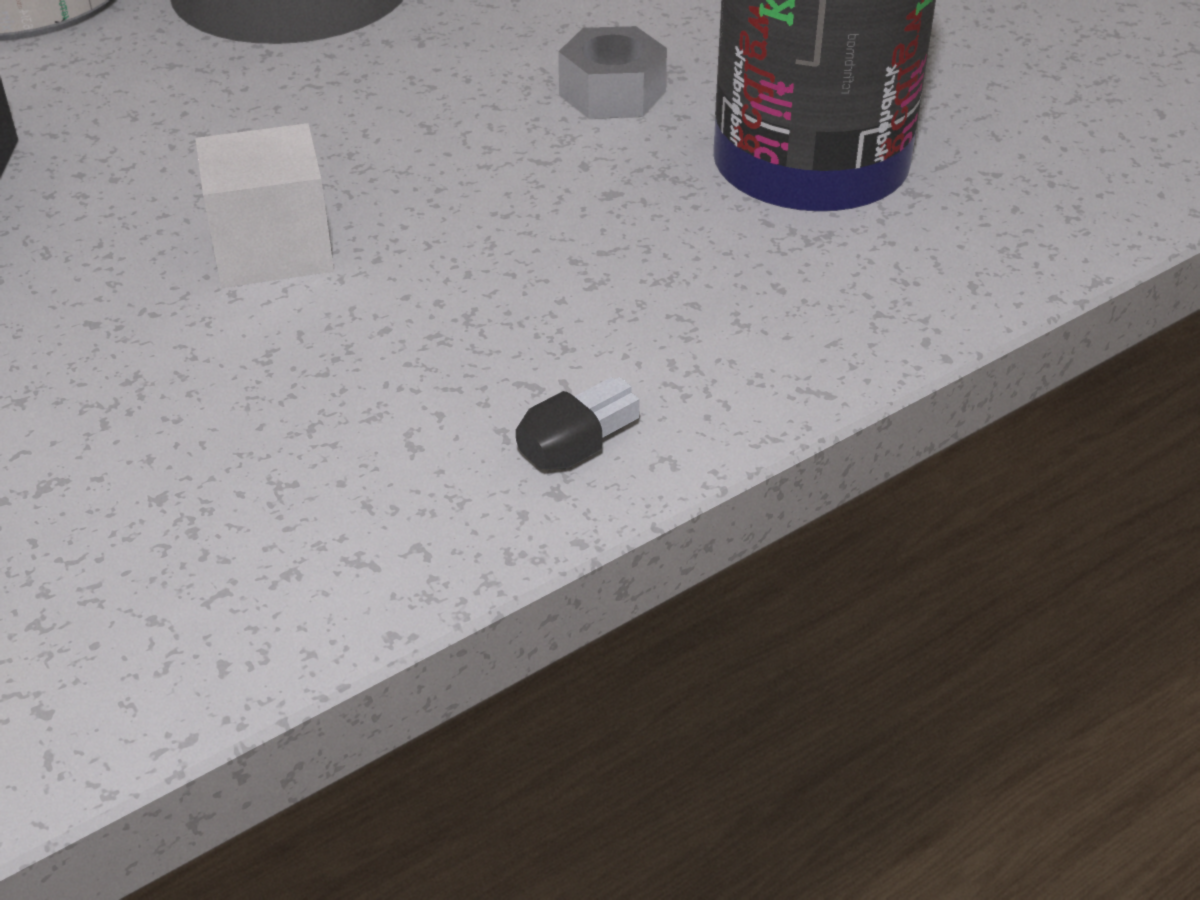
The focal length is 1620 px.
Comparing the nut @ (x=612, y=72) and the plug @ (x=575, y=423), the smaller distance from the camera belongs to the plug.
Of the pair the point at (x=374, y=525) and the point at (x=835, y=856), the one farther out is the point at (x=835, y=856).
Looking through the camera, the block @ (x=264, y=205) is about 46.3cm away.
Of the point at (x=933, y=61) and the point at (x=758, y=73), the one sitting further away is the point at (x=933, y=61).
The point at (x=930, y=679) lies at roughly 148.5cm from the camera.
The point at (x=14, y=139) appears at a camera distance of 53.3cm.
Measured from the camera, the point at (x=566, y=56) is 54.5cm away.
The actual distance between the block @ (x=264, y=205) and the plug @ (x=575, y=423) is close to 12.1cm.
